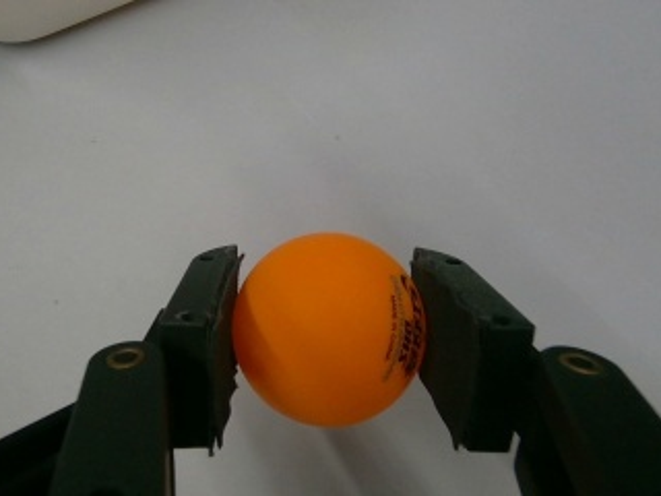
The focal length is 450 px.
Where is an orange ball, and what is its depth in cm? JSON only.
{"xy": [327, 317], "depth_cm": 6.9}
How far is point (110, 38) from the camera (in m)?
0.227
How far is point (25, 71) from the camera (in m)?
0.218
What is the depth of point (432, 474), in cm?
13.1
